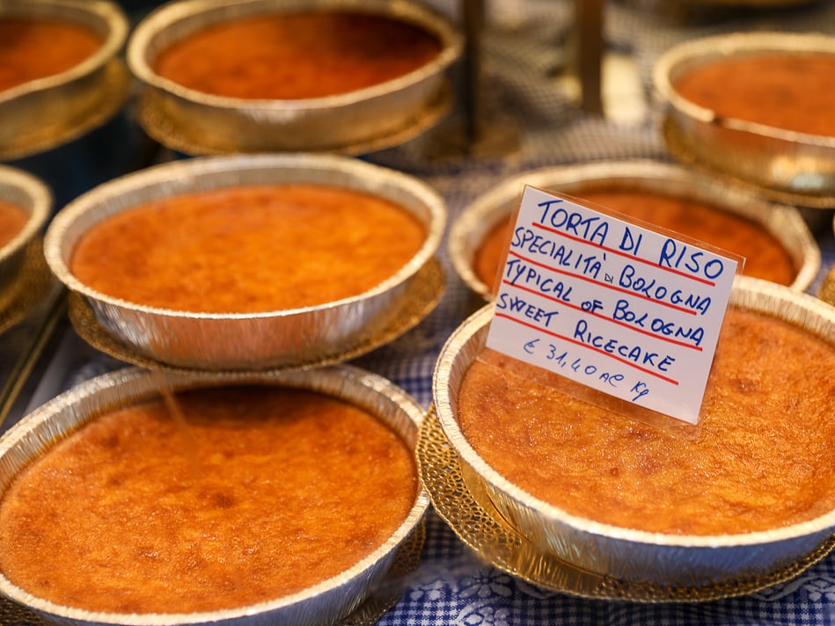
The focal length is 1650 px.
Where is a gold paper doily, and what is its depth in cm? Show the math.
Location: (544, 563)
Edge pixels: (429, 497), (801, 572)
Span in pixels = sqrt((801 - 429)^2 + (572 - 497)^2) = 379 px
Actual span ≈ 17.6 cm
Distance from the camera = focal length * actual span / span in pixels = 1650 * 17.6 / 379 = 76.6 cm
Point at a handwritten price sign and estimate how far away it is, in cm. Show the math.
Location: (611, 304)
Edge pixels: (508, 251), (713, 357)
Span in pixels = sqrt((713 - 508)^2 + (357 - 251)^2) = 231 px
Actual span ≈ 10.9 cm
Distance from the camera = focal length * actual span / span in pixels = 1650 * 10.9 / 231 = 77.9 cm
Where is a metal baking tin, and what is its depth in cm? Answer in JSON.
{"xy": [670, 547], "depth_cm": 70.9}
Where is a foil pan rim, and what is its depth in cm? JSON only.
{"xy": [677, 540], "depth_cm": 70.8}
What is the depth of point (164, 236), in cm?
98.0
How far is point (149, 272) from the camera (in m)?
0.94
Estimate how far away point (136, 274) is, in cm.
93.4
